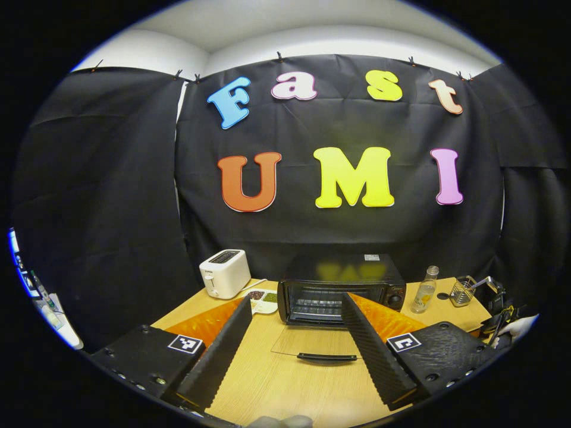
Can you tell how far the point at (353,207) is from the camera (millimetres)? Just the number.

689

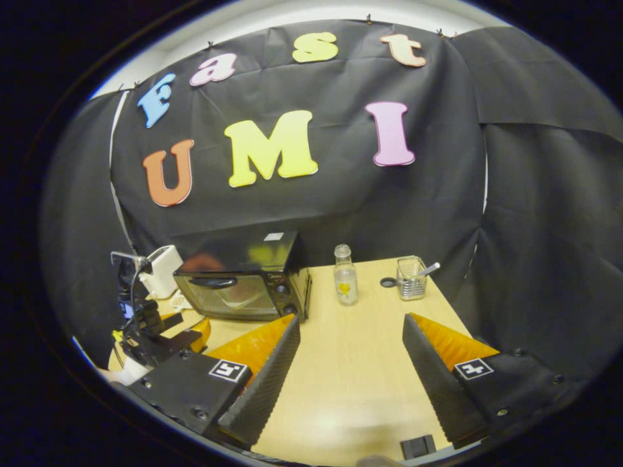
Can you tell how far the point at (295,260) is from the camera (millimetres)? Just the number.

496

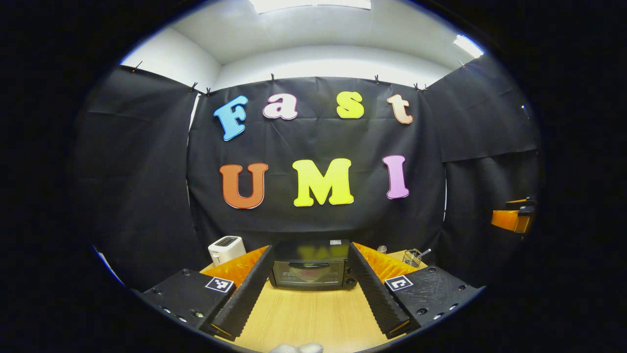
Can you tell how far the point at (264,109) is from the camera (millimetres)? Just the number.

804

